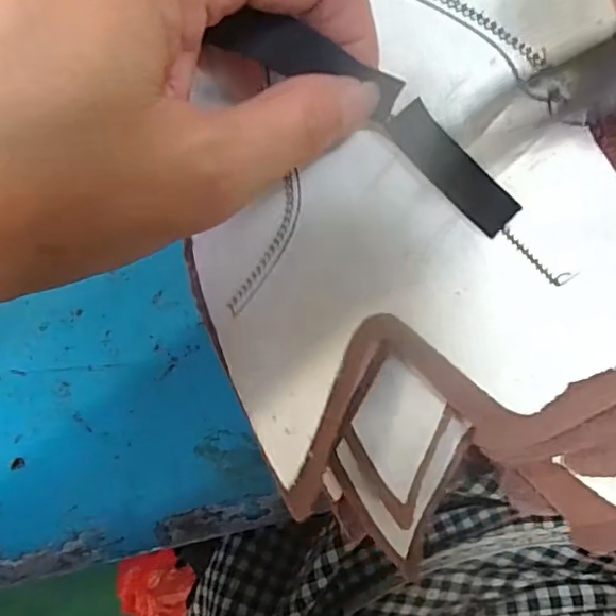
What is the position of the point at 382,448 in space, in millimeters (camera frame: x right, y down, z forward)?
(23, 44, 187)

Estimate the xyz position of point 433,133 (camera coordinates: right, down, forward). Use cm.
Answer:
(3.6, -5.0, 17.1)

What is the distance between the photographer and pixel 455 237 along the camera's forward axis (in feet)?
0.564

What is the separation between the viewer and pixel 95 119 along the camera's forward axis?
10.5cm

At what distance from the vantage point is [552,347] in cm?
17.4

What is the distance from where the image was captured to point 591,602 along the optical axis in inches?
10.57

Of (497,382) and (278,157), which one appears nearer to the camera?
(278,157)

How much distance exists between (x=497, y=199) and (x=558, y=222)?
0.018m

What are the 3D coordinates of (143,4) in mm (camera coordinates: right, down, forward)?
(-30, -55, 107)

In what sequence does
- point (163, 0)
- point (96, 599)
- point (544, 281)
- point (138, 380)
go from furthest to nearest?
point (96, 599), point (138, 380), point (544, 281), point (163, 0)

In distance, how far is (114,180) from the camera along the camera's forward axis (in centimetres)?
10.8

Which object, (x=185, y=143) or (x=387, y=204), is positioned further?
(x=387, y=204)

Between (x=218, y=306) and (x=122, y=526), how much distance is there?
0.111m

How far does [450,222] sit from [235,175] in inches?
2.95

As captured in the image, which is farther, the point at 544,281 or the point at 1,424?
the point at 1,424

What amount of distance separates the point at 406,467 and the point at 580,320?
0.069 m

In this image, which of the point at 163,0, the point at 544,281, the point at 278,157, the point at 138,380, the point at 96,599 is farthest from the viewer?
the point at 96,599

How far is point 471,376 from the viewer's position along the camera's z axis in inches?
6.93

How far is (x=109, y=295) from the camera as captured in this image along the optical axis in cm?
22.7

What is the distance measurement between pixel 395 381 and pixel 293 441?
0.036 meters

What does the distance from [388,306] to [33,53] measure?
10.8cm

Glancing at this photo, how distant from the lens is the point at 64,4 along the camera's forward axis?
10.3 centimetres

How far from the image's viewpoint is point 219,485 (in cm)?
23.1
